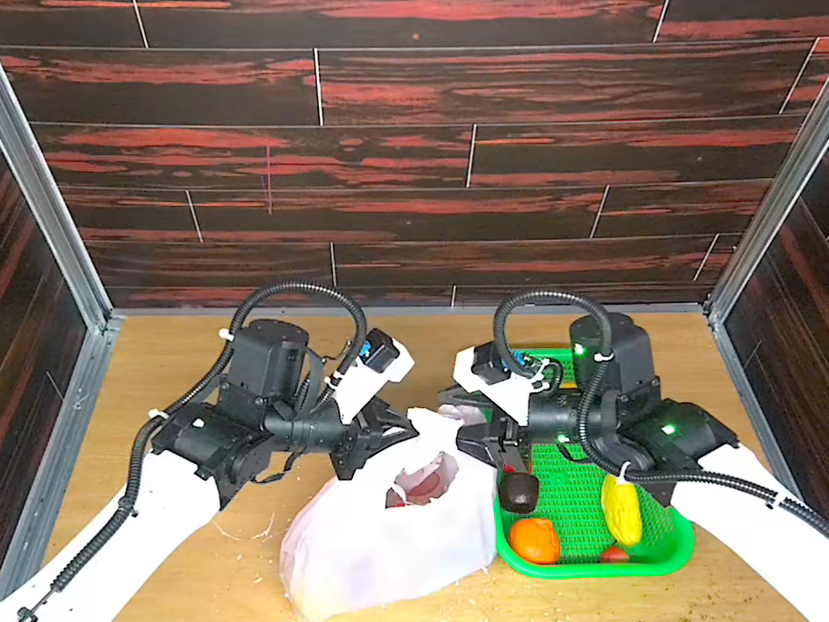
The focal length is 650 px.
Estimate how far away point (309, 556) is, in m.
0.735
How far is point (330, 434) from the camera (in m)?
0.636
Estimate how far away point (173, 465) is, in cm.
51.9
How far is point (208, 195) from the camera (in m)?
1.041
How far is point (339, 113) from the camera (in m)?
0.924
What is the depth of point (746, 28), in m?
0.847
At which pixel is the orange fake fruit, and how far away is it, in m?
(536, 540), 0.867 m
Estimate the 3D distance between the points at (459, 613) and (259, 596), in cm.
27.5
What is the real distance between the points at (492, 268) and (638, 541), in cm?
52.8
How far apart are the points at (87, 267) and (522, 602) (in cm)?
92.6
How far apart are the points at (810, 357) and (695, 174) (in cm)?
33.3
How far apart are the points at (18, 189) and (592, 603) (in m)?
1.051
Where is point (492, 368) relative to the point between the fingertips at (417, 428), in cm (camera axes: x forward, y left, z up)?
-12.9, -6.0, 6.5
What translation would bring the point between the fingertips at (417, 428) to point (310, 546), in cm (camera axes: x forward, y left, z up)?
2.5, 12.0, -13.7
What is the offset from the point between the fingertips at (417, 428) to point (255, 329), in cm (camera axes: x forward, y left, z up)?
-12.0, 15.5, 10.1
